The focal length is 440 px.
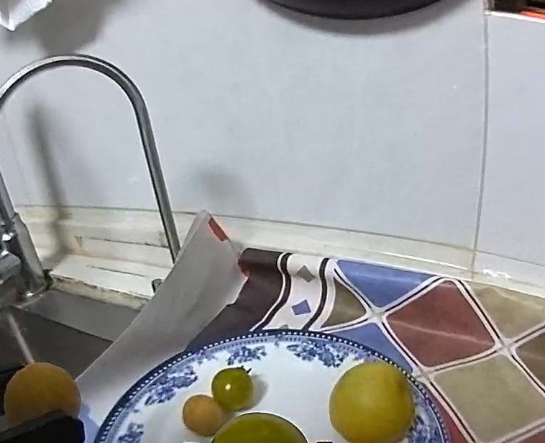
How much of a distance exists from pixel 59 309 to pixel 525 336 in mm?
474

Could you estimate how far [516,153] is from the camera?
284 millimetres

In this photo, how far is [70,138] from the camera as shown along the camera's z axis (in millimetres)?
500

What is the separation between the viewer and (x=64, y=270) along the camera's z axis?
0.523m

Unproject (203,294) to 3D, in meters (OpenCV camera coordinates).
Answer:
(-0.058, 0.061, 0.366)

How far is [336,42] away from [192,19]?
130mm

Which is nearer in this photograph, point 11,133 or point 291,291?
point 291,291

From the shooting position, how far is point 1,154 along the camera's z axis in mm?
586

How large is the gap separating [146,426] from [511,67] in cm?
34.7

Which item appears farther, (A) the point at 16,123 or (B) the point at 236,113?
(A) the point at 16,123

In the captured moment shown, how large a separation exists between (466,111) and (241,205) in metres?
0.221

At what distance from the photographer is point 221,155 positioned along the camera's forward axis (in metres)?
0.410

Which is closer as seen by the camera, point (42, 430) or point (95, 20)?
point (42, 430)

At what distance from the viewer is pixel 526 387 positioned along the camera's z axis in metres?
0.263

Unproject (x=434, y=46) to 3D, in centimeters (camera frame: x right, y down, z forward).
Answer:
(11.2, -13.0, 28.4)

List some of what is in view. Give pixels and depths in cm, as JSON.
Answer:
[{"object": "yellow-green fruit", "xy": [370, 404], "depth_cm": 22.1}, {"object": "small green fruit", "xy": [231, 388], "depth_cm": 26.8}, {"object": "small tan fruit", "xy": [203, 415], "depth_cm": 25.0}]

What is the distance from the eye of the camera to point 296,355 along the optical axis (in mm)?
310

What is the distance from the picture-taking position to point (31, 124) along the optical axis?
1.720 feet
